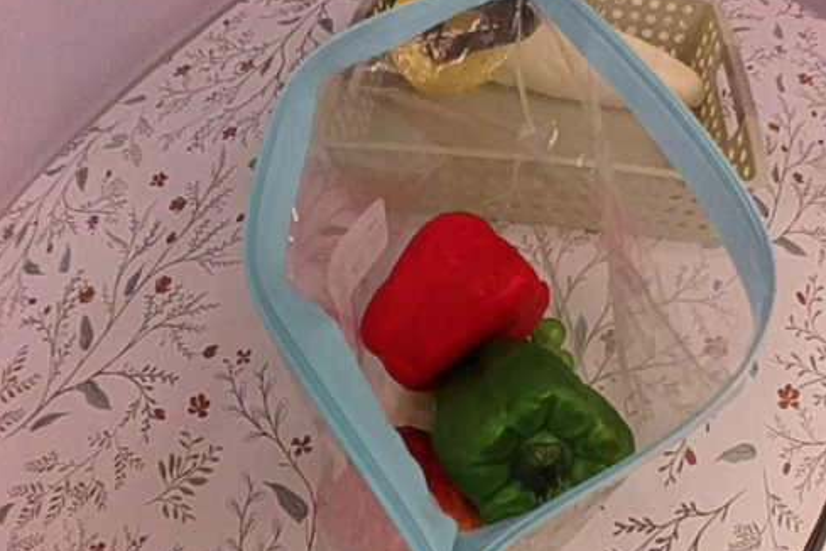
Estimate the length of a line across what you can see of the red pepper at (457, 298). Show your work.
True size ≈ 8.4 cm
Opposite edges: (387, 369), (511, 245)
Apparent size = √((511 − 387)² + (369 − 245)²) = 175 px
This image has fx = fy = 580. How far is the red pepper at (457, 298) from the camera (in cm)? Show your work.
Depth = focal length × true size / apparent size = 580 × 8.4 / 175 = 27.8 cm
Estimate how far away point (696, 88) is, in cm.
40.9
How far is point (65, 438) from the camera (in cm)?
34.9
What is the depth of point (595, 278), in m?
0.386
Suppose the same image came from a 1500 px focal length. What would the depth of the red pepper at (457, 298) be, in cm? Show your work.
Depth = focal length × true size / apparent size = 1500 × 8.4 / 175 = 72.0 cm
